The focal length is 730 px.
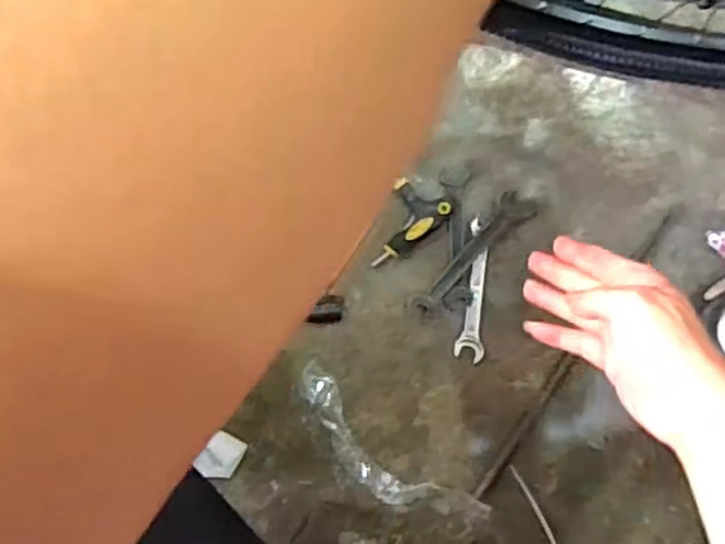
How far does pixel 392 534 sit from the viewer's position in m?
0.75

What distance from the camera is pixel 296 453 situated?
751 millimetres

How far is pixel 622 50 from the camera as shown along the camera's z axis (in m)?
0.69

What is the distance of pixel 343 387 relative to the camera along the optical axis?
746 millimetres

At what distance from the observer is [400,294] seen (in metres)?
0.73

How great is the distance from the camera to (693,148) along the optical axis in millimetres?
729

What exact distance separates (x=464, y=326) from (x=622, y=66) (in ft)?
0.94

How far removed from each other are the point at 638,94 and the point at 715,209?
136 mm

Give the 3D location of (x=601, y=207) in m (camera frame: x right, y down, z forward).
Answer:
(0.236, -0.064, 0.743)

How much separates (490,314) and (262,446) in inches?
10.62

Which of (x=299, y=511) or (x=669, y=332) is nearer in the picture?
(x=669, y=332)

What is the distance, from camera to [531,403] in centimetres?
73.8

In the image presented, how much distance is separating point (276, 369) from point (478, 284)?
224 millimetres

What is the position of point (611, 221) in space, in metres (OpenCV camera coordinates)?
(0.246, -0.050, 0.742)

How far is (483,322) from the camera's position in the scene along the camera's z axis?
29.01 inches

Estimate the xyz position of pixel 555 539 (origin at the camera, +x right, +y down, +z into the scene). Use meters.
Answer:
(0.189, 0.263, 0.733)

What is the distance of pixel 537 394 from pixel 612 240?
170 mm

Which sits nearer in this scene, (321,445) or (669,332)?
(669,332)

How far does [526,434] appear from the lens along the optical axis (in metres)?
0.74

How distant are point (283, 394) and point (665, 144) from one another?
454 mm
